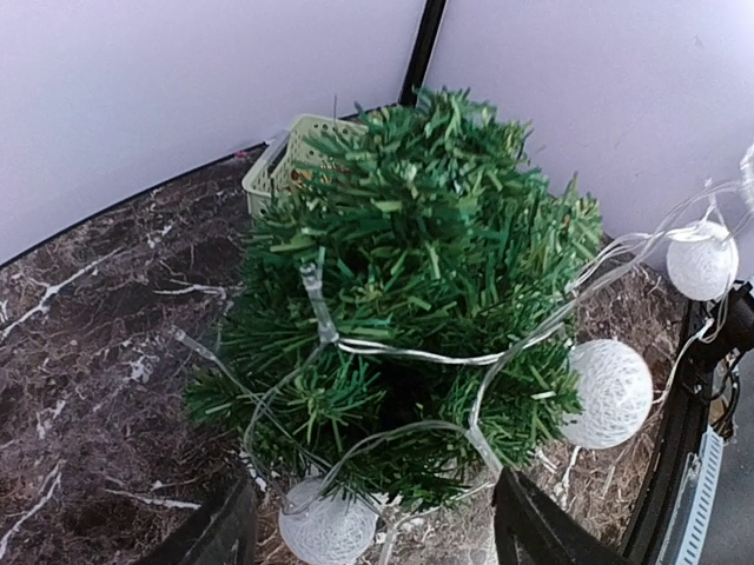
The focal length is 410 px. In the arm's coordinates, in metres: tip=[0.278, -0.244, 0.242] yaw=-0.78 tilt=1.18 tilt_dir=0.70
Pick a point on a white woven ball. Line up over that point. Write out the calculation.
White woven ball: pixel (333, 530)
Where the gripper would land: (332, 540)
Offset right in the image ≈ 0.001 m
Offset up in the image ≈ 0.005 m
Image right, in the arm's axes = (cos(yaw), sin(yaw)) = (cos(-0.78), sin(-0.78)) = (0.711, -0.703)
Image up, in the arm's axes = (-sin(yaw), cos(yaw)) = (0.703, 0.711)
Move = offset right × image right + offset up × image up = 0.001 × (0.711, -0.703) + 0.005 × (0.703, 0.711) = (0.004, 0.003) m
Goal = tip + move = (0.278, -0.244) + (0.004, 0.003) = (0.282, -0.241) m
Length of the move = √(0.004² + 0.003²) = 0.005 m
Lined up before the move (within 0.02 m)? 0.005 < 0.02, so yes
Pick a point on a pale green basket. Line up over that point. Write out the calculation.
Pale green basket: pixel (268, 179)
Where the gripper would land: (332, 540)
Offset right in the image ≈ -0.090 m
Offset up in the image ≈ 0.391 m
Image right, in the arm's axes = (cos(yaw), sin(yaw)) = (cos(-0.78), sin(-0.78)) = (0.711, -0.703)
Image up, in the arm's axes = (-sin(yaw), cos(yaw)) = (0.703, 0.711)
Move = offset right × image right + offset up × image up = -0.090 × (0.711, -0.703) + 0.391 × (0.703, 0.711) = (0.211, 0.341) m
Goal = tip + move = (0.278, -0.244) + (0.211, 0.341) = (0.489, 0.097) m
Length of the move = √(0.211² + 0.341²) = 0.401 m
Lined up before the move (within 0.02 m)? 0.401 ≥ 0.02, so no
